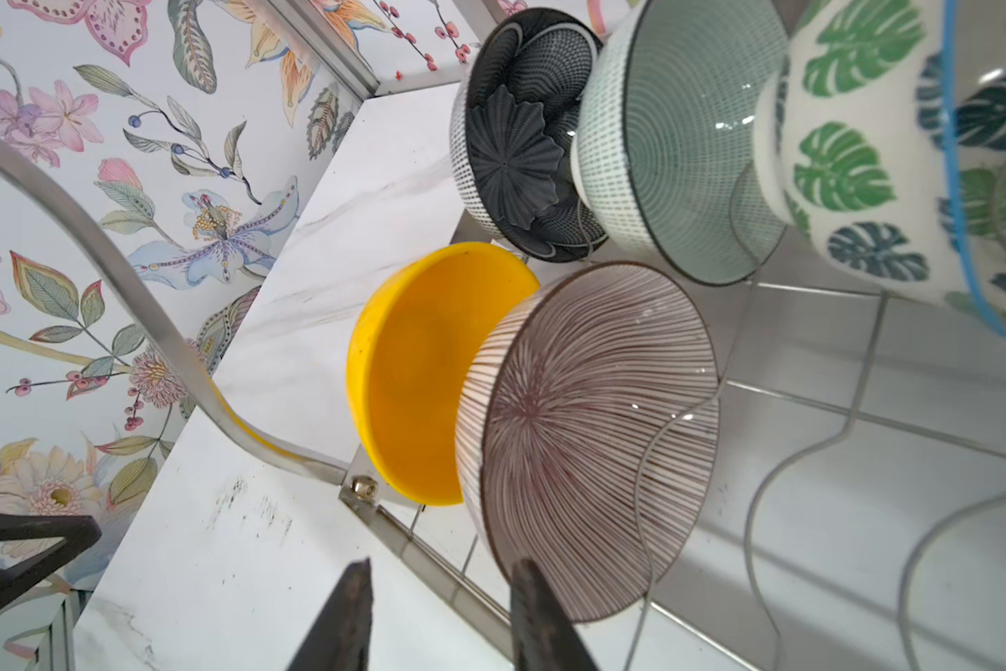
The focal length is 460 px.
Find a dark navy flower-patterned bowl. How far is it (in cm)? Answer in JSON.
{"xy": [528, 146], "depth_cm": 27.3}
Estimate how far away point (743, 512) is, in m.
0.192
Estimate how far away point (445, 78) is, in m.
0.547
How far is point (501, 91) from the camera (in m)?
0.257
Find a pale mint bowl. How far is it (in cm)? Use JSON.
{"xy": [684, 119], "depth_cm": 21.2}
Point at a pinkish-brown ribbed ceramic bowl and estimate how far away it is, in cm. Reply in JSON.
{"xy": [584, 433], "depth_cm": 19.6}
